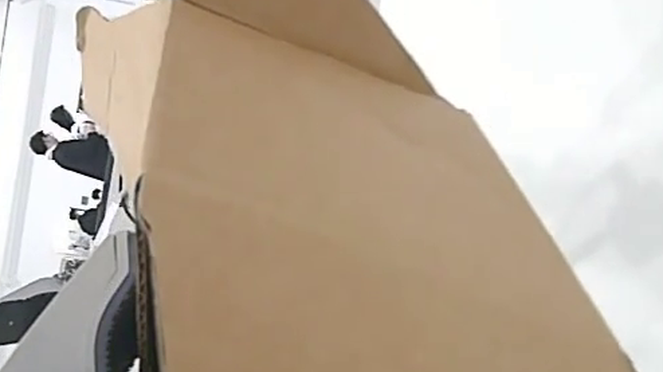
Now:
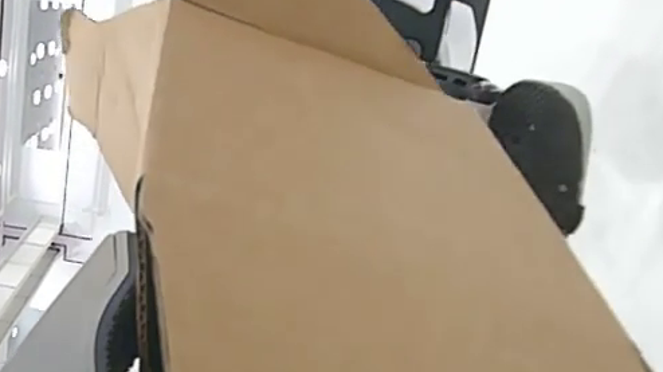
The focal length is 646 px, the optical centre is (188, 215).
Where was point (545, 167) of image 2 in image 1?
hidden
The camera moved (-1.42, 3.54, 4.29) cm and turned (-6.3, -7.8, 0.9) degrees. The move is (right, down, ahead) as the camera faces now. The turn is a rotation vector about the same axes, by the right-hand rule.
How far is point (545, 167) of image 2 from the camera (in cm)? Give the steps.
Match in image 1: hidden, so can't triangulate
Estimated depth ≈ 16.6 cm
